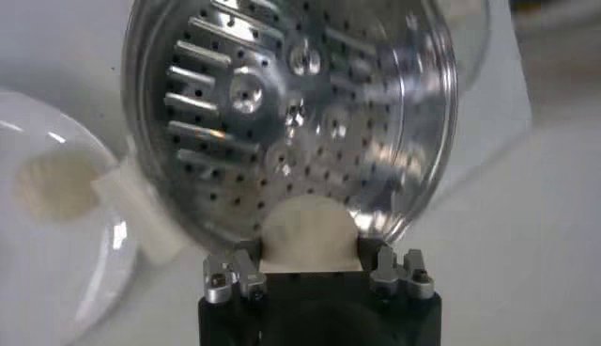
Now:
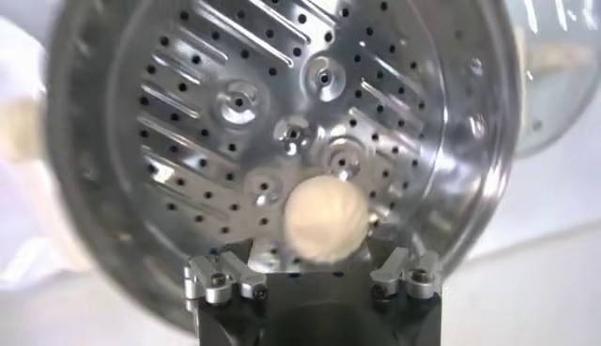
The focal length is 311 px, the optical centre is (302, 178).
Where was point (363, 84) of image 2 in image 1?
[333, 57]
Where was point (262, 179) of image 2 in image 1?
[278, 153]
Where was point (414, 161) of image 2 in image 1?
[386, 106]
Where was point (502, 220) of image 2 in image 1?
[461, 150]
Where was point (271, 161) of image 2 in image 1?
[282, 136]
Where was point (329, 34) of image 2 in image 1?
[298, 25]
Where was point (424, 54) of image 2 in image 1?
[369, 21]
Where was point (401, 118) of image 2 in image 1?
[367, 76]
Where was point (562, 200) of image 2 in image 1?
[498, 121]
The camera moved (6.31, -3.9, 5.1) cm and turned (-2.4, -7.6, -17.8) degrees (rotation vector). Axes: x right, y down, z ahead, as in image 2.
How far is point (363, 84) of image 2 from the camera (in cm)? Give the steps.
Same point in image 1: (333, 57)
Lens distortion: small
Corrected for the turn = (333, 57) rotated by (2.4, 7.6, 17.8) degrees = (415, 61)
Parallax in x = 415 − 363 = 52 px
Pixels from centre = 415 − 302 = 113 px
Depth = (focal length × move right − pixels from centre × move ahead) / parallax = (311 × 6.31 − 113 × 5.1) / 52 = (1962.41 − 576.3) / 52 = 1386.11 / 52 = 26.7 cm
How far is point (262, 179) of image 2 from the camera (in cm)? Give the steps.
Same point in image 1: (278, 153)
Lens distortion: small
Corrected for the turn = (278, 153) rotated by (2.4, 7.6, 17.8) degrees = (330, 140)
Parallax in x = 330 − 262 = 68 px
Pixels from centre = 330 − 302 = 28 px
Depth = (focal length × move right − pixels from centre × move ahead) / parallax = (311 × 6.31 − 28 × 5.1) / 68 = (1962.41 − 142.8) / 68 = 1819.61 / 68 = 26.8 cm
